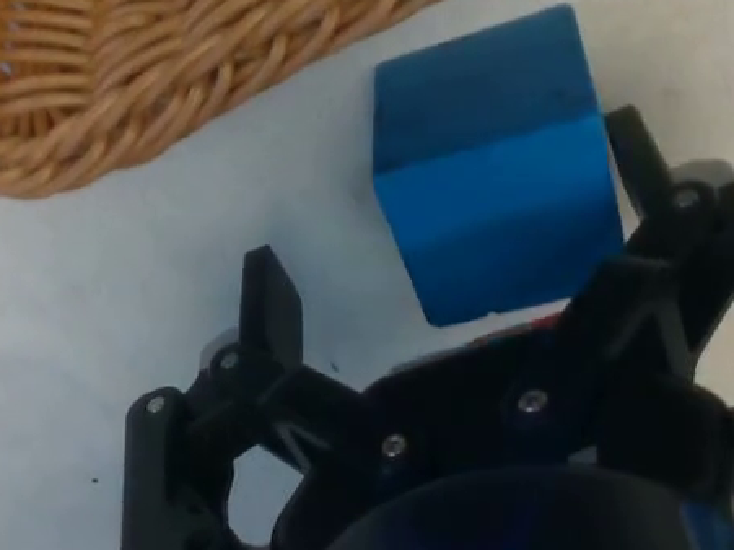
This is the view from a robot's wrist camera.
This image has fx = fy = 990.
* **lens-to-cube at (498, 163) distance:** 214 millimeters
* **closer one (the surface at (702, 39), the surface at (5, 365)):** the surface at (702, 39)
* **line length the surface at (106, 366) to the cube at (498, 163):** 173 millimeters
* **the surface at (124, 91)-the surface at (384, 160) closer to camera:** the surface at (124, 91)
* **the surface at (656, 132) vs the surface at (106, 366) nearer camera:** the surface at (656, 132)
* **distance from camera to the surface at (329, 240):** 293 millimeters
